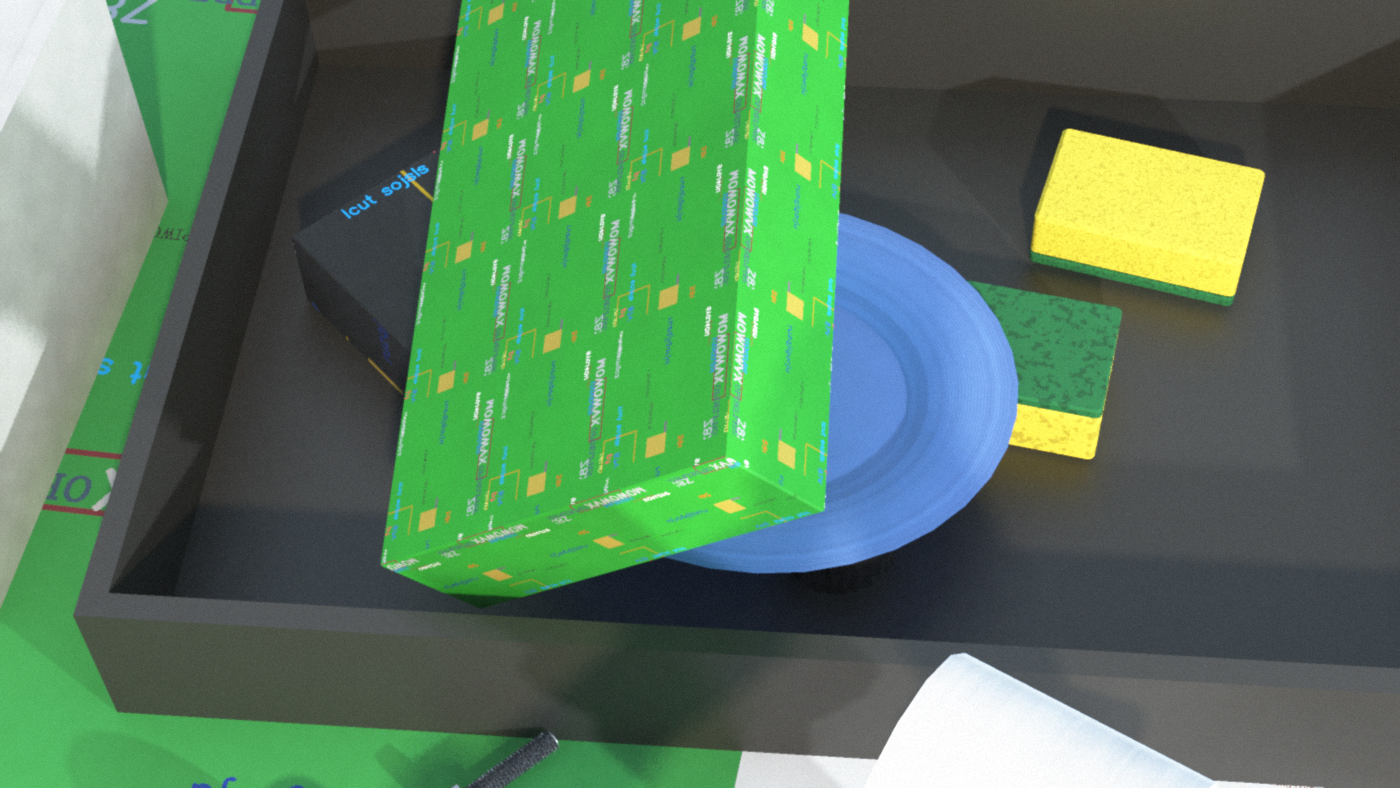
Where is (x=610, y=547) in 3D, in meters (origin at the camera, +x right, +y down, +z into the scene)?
(-0.034, 0.058, 0.838)

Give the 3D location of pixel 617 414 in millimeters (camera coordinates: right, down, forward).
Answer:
(-30, 7, 809)

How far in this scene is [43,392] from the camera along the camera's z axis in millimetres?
987

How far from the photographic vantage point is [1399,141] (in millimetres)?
1113

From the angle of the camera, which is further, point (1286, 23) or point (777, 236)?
point (1286, 23)

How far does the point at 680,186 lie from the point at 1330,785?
356mm

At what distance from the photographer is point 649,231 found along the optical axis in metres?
0.837

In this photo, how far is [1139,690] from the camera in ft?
2.787

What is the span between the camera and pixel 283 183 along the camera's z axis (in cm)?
110.9

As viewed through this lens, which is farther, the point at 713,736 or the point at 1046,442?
the point at 1046,442

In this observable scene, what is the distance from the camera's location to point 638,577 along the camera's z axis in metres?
0.964

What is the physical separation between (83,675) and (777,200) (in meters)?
0.368

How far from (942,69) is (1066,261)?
0.135 meters

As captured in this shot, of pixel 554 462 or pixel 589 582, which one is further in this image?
pixel 589 582

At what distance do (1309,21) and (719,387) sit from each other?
462mm

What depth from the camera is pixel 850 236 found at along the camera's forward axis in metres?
1.022

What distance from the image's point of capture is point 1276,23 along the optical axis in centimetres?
109.0

